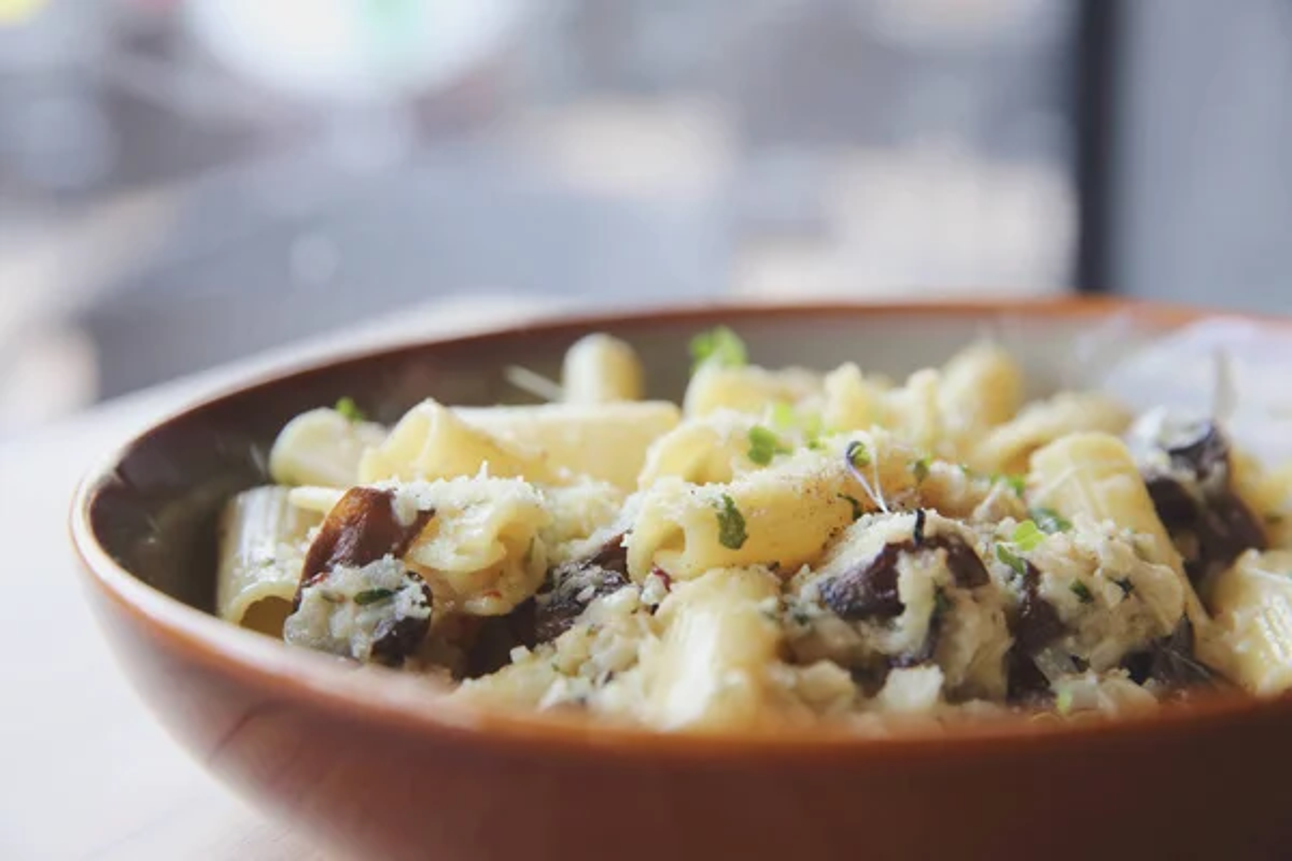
Estimate the dark mushroom piece located at x=377, y=597's real width, not how big it looks in the image. I need it in centimetres.

Approximately 1.8 centimeters

How long does the rigatoni pasta tube located at x=763, y=511 measure from end to end? I need it in centimetres.

Approximately 4.3 centimeters

To grasp the rigatoni pasta tube located at x=763, y=511, what opening width is needed? I need it in centimetres.

Approximately 1.5 centimeters

Let's figure out how wide the penne pasta located at x=261, y=558 is. I need it in centimetres.

Approximately 1.3 centimeters

Distance between the dark mushroom piece located at x=377, y=597 and the penne pasta located at x=261, y=558 please
I need it in centimetres.

Approximately 4.1 centimeters

Any idea how far the sliced mushroom located at x=1202, y=502 is from the rigatoni pasta tube located at x=763, y=511? I need it in centimetres.

Approximately 9.6 centimeters

